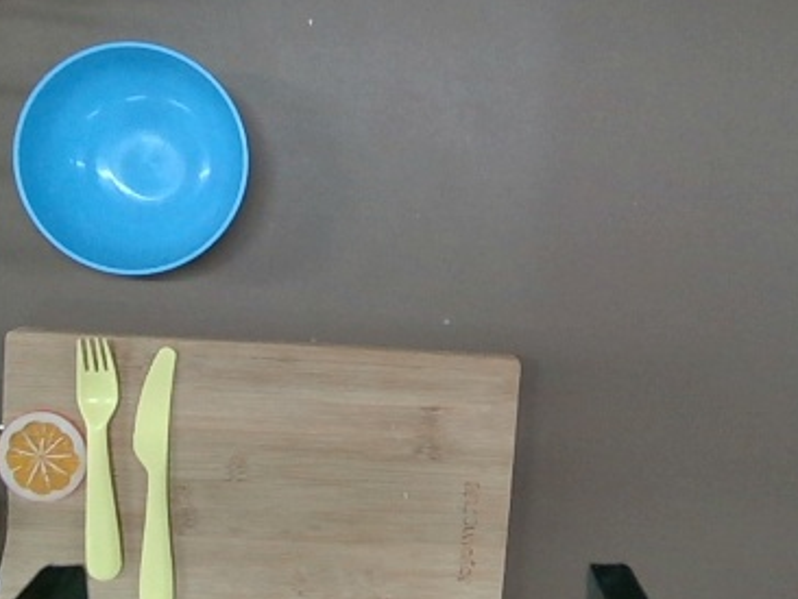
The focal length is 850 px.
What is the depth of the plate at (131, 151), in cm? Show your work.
Actual size ~ 13.3 cm
Opposite edges: (14, 157), (247, 157)
Size in the image = 247 - 14 = 233 px
Depth = focal length * actual size / size in the image = 850 * 13.3 / 233 = 48.5 cm
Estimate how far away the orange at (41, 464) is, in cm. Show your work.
Actual size ~ 5.6 cm
Opposite edges: (41, 412), (41, 499)
Size in the image = 499 - 412 = 87 px
Depth = focal length * actual size / size in the image = 850 * 5.6 / 87 = 54.7 cm
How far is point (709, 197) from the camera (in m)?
0.56
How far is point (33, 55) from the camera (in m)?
0.53
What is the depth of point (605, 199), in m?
0.56
